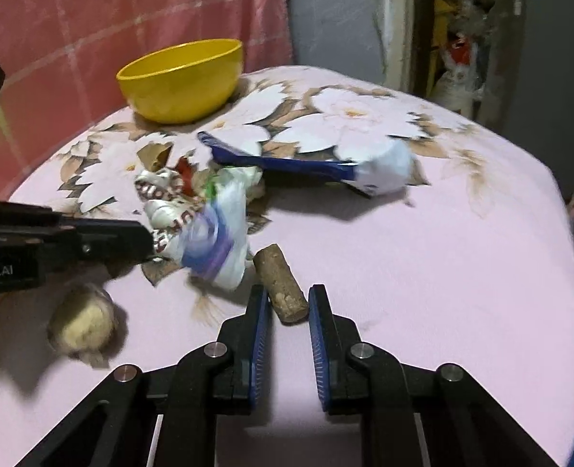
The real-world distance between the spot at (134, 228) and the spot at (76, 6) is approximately 290 millimeters.
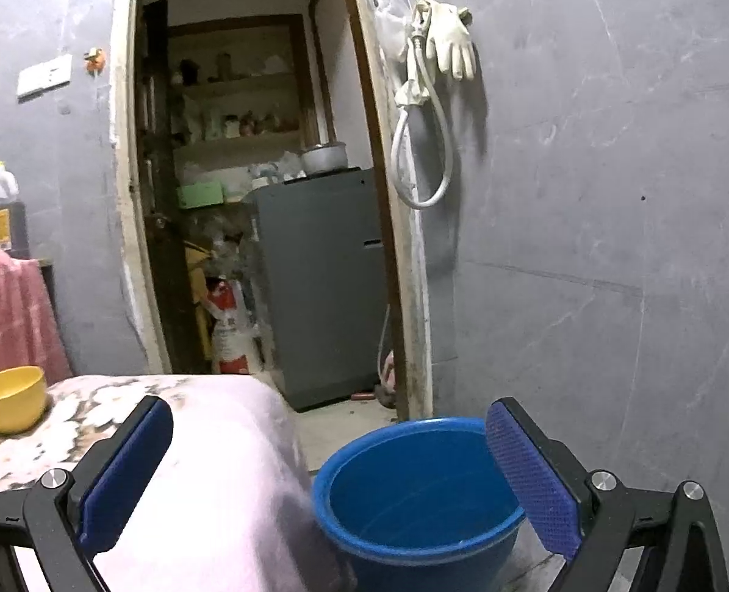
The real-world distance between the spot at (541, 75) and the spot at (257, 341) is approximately 1658 millimeters.
